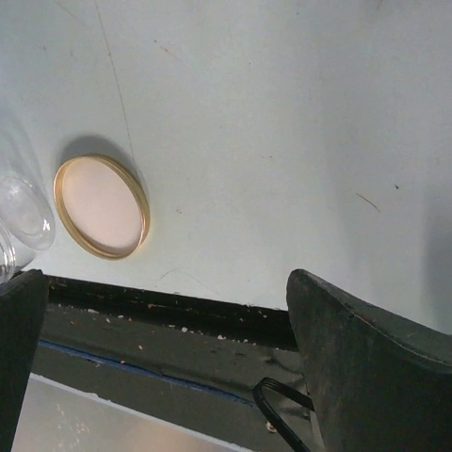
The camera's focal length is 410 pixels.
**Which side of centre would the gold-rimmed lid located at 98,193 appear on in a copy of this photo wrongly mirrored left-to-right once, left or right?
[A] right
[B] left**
A

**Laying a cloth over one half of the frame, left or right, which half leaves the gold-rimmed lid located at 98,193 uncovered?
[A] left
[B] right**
B

